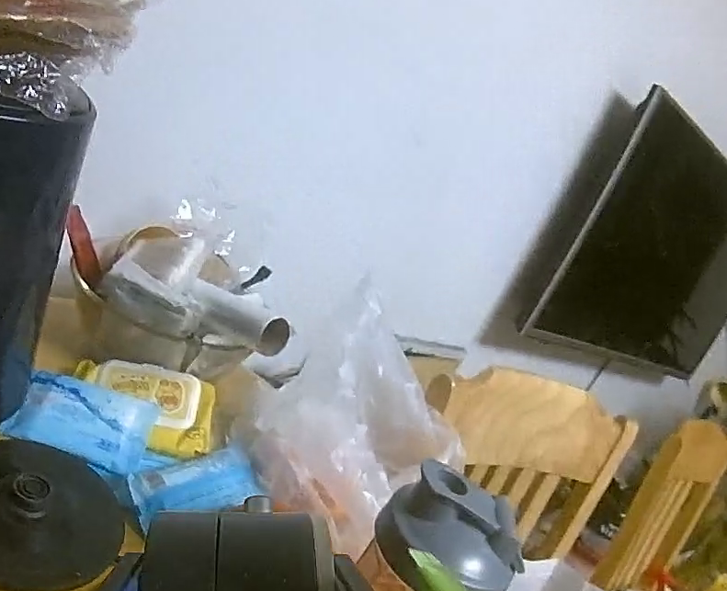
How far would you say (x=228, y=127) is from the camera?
811mm

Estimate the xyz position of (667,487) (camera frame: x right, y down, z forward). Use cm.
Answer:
(48.9, 27.7, 98.1)

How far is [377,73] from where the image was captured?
0.88 m

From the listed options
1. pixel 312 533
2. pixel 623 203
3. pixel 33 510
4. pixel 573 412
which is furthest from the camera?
pixel 623 203

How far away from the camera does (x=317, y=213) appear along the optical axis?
0.94 m

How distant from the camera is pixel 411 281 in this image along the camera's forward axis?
1.09 m

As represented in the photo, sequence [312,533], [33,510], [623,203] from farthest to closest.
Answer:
[623,203], [33,510], [312,533]

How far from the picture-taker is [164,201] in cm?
81.2

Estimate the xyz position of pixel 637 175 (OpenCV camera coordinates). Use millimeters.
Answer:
(483, -224, 1137)

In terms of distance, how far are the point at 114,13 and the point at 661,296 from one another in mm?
1292

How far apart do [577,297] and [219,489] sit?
0.90 metres

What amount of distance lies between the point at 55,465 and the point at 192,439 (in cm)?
11.9

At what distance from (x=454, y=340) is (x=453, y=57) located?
0.50m

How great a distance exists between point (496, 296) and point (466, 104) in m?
0.38

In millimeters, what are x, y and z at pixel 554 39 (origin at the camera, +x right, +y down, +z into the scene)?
(307, -406, 1005)

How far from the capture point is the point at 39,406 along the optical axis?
479mm

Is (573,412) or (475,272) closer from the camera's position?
(573,412)

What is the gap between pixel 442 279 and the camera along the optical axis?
1128mm

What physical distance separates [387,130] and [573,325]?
0.56 m

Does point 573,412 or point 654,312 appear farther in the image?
point 654,312

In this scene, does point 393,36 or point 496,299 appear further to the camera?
point 496,299

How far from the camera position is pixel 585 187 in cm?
119.1

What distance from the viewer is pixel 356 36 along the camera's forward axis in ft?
2.76
